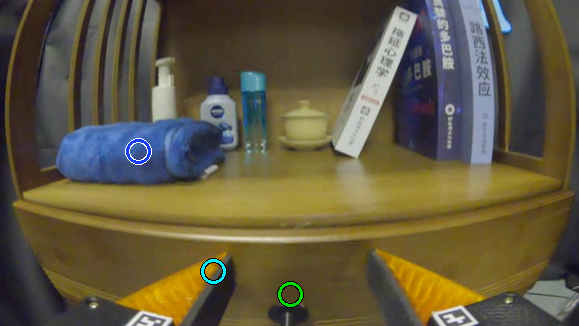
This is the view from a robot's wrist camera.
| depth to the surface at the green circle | 15.0 centimeters |
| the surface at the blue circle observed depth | 20.8 centimeters |
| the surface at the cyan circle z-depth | 12.4 centimeters |
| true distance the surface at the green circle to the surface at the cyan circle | 5.6 centimeters |
